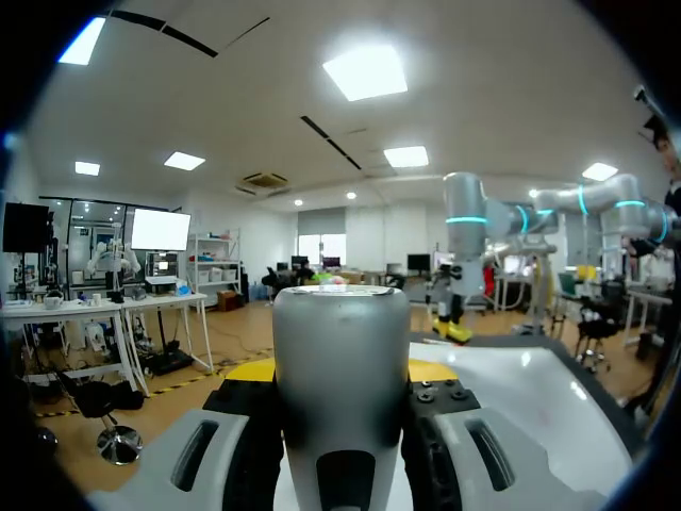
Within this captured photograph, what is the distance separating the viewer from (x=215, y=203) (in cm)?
428.2

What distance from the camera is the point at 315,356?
0.217 ft

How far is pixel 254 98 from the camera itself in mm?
1684

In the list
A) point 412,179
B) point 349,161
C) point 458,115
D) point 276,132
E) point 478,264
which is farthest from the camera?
point 412,179

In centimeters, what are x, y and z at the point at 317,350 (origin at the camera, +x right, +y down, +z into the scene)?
(-0.9, 2.7, 6.6)

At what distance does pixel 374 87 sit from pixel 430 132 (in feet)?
3.796

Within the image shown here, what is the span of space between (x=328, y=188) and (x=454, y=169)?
2.508m

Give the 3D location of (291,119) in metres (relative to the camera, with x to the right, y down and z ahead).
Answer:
(-0.634, -1.660, 2.167)

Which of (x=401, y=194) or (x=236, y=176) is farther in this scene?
(x=401, y=194)

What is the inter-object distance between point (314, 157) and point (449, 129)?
2.011m

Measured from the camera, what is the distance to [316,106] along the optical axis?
1964 mm

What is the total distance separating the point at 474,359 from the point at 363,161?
3432 millimetres

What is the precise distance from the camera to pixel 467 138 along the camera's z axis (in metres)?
2.343

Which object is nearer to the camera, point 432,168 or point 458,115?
point 458,115

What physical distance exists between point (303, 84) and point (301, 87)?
0.154ft

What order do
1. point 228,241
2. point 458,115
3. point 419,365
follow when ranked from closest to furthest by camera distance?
point 419,365 < point 458,115 < point 228,241

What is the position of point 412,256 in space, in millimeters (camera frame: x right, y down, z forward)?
(1358, -154, 4489)

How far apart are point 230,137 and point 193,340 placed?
2.676 meters

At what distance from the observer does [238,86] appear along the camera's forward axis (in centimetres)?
146.1

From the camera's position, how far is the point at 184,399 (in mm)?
1125

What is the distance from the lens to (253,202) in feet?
16.779

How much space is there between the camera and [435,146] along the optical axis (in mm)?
2684

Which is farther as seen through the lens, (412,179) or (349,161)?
(412,179)
